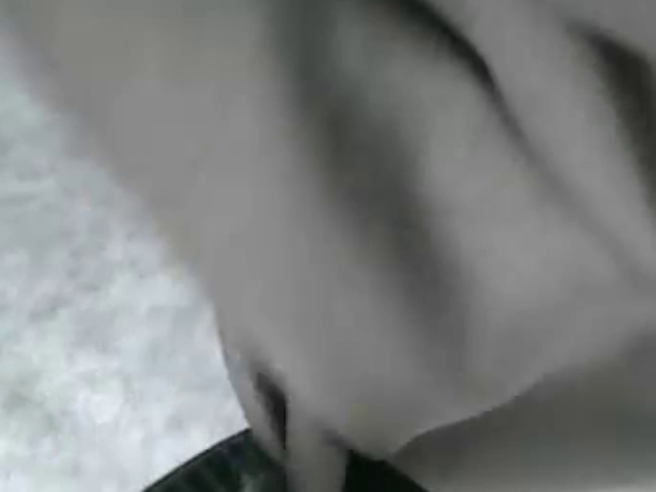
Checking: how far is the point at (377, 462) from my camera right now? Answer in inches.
I'd say 4.9 inches.
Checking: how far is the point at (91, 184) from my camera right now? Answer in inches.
I'd say 4.7 inches.
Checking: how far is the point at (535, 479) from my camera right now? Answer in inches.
I'd say 5.2 inches.
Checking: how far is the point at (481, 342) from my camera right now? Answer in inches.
I'd say 4.5 inches.
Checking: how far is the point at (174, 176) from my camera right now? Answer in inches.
I'd say 4.3 inches.
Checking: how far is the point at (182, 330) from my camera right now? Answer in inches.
I'd say 5.2 inches.
